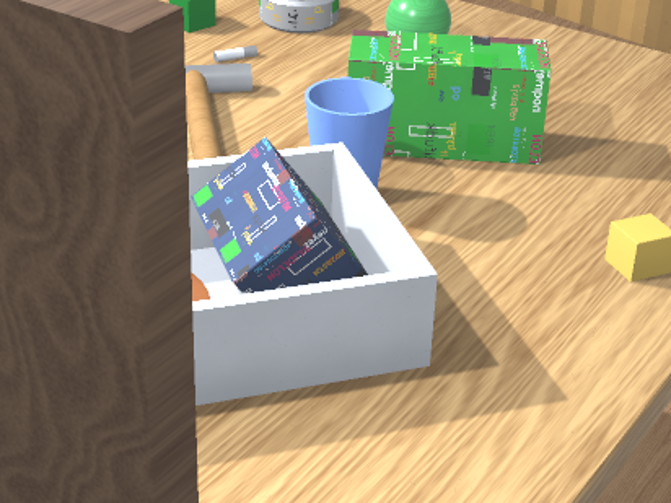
Please tell me the depth of the box @ 458,93 as seen from the camera. [inches] Roughly is fine. Just the number. 47
How much distance separates the camera from the surface at 194,285? [inches] Roughly is fine. Just the number. 39
How far does the camera sit from the block @ 640,248? [inches] Roughly is fine. Just the number. 41
For this image, determine the depth of the cube @ 194,7. [inches] Roughly is fine. Just the number. 57
